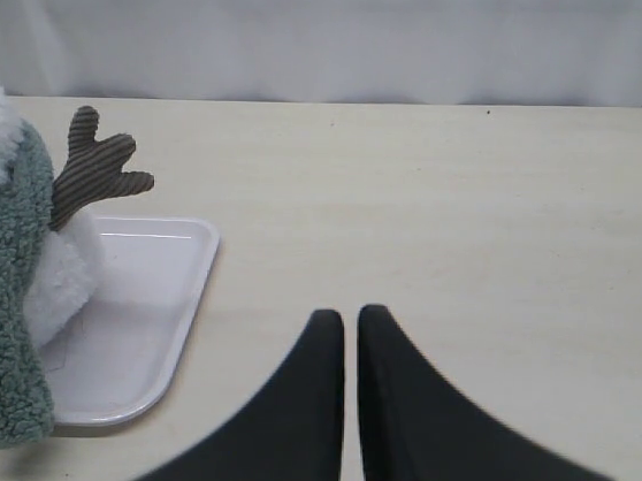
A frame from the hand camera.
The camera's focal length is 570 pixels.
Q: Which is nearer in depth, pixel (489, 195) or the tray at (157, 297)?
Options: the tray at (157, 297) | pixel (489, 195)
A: the tray at (157, 297)
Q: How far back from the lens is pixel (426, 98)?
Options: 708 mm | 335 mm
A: 708 mm
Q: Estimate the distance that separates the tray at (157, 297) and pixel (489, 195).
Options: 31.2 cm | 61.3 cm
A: 31.2 cm
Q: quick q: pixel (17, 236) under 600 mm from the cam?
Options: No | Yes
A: Yes
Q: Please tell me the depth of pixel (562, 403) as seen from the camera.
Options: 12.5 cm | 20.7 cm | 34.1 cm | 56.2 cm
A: 34.1 cm
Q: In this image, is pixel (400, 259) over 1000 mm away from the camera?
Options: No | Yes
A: No
